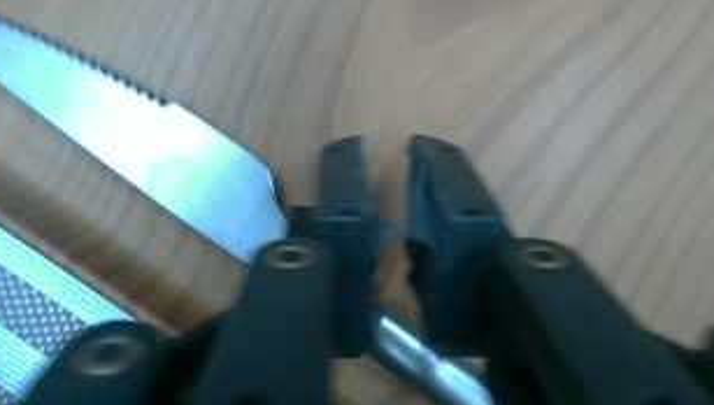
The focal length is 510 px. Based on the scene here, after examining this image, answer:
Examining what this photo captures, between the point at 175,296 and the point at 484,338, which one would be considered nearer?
the point at 484,338

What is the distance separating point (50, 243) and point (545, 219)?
0.367 ft

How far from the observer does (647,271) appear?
120 millimetres

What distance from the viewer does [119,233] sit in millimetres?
114

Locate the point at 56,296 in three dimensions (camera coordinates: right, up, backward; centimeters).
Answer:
(-7.0, -2.2, -11.7)

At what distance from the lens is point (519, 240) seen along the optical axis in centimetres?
7.9

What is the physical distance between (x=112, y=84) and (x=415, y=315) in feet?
0.283

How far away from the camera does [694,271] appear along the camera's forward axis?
0.396ft

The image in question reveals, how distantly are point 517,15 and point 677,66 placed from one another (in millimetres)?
42

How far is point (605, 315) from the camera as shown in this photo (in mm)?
63

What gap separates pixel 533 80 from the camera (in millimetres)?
122

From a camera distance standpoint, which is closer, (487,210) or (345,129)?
(487,210)

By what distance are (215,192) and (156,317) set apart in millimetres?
30

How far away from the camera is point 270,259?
74 mm

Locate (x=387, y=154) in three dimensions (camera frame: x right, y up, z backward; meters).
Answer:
(0.007, 0.011, -0.119)

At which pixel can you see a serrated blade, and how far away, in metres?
[126,136], 0.115 metres

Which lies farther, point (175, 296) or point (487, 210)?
point (175, 296)

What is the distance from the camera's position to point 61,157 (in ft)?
0.377
